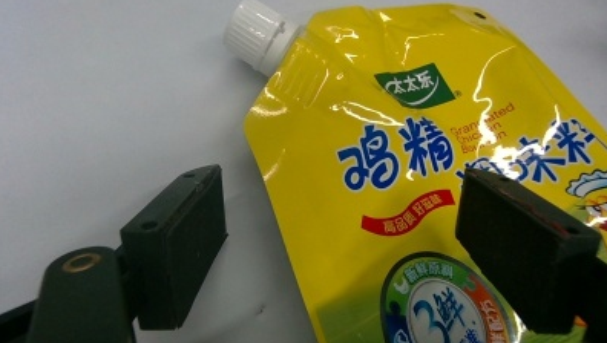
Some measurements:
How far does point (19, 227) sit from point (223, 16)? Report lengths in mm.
Around 103 millimeters.
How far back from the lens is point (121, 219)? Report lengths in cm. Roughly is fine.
I'd say 10 centimeters.
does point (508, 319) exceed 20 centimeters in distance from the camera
no
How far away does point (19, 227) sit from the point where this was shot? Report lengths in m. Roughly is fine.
Point (19, 227) sits about 0.09 meters away.
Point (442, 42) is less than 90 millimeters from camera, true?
no
